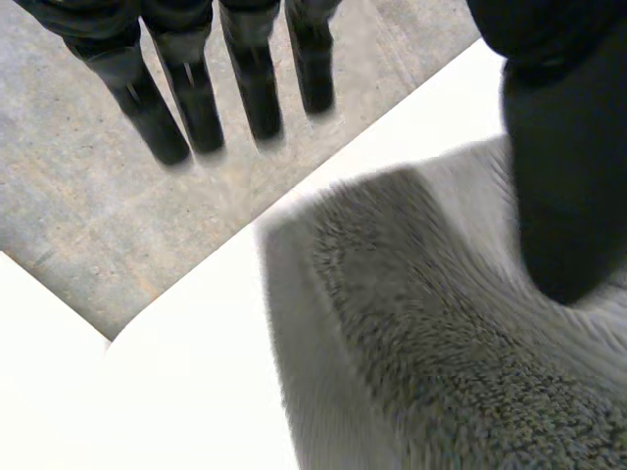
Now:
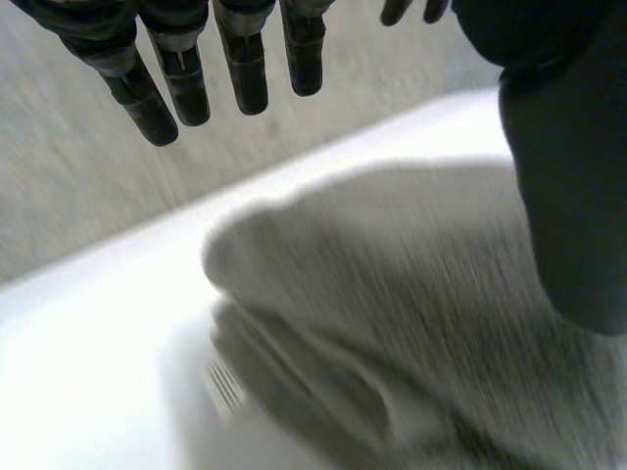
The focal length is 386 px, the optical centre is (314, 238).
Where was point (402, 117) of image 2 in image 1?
out of view
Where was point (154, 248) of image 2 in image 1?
[429, 114]
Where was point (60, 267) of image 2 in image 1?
[326, 167]
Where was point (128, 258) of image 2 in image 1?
[406, 131]
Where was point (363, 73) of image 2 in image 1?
out of view
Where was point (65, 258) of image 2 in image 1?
[323, 161]
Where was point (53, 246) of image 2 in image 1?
[311, 151]
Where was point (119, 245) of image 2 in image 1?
[376, 131]
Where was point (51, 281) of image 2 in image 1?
[329, 176]
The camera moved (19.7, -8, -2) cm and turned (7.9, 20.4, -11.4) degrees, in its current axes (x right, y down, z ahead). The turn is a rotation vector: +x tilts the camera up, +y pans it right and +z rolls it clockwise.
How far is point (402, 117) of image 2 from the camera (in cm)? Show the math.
Same point in image 1: out of view, so can't triangulate
Depth by eye ≈ 79.7 cm
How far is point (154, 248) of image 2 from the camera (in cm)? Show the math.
Same point in image 1: (429, 114)
Lens distortion: small
With the camera's turn undone = (429, 114) rotated by (-7.9, -20.4, 11.4) degrees = (303, 185)
Shift in x = 303 − 154 = 149 px
Pixels from centre = 303 − 314 = -11 px
Depth = (focal length × move right − pixels from centre × move ahead) / shift = (386 × 19.7 − (-11) × (-2)) / 149 = (7604.2 − 22) / 149 = 7582.2 / 149 = 50.9 cm
